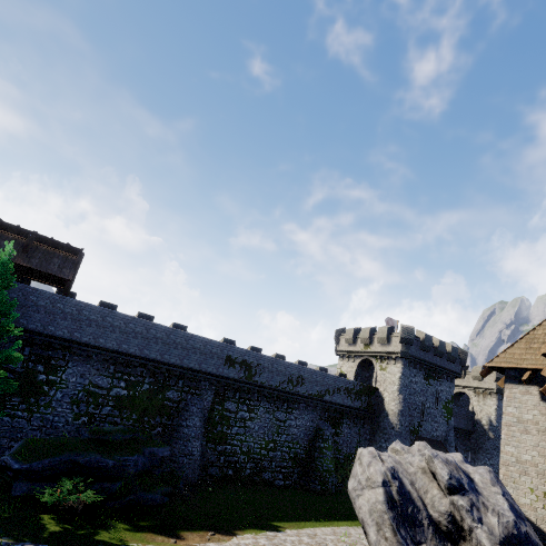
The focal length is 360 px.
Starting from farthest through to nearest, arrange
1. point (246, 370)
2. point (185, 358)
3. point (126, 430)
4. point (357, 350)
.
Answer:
point (357, 350) → point (246, 370) → point (185, 358) → point (126, 430)

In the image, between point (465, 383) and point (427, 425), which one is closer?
point (427, 425)

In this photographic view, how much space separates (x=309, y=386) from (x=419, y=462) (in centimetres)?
2153

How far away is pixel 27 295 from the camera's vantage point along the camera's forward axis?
22233 mm

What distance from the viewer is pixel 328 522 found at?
21778 millimetres

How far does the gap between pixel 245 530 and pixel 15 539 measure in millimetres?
10405

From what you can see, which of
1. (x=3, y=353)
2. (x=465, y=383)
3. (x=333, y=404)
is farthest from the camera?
(x=465, y=383)

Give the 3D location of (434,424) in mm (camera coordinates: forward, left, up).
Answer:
(37145, -17623, -16719)

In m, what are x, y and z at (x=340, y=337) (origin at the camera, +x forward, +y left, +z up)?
(44.36, -8.64, -8.47)

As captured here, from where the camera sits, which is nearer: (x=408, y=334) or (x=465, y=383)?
(x=408, y=334)

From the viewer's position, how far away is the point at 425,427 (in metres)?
36.3

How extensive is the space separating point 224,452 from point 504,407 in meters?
20.9

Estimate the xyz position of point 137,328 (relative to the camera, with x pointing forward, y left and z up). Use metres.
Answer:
(25.24, 9.58, -4.12)

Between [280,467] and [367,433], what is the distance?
11044 mm

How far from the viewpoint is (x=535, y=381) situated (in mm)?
13456

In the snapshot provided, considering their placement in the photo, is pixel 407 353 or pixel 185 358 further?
pixel 407 353

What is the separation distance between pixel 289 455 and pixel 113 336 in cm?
1825

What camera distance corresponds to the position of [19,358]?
1624cm

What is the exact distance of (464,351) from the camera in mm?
40994

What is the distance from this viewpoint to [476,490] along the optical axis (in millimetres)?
10031

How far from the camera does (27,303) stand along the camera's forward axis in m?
22.1

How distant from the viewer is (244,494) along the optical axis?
24.1 meters

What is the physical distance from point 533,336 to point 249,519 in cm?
1763
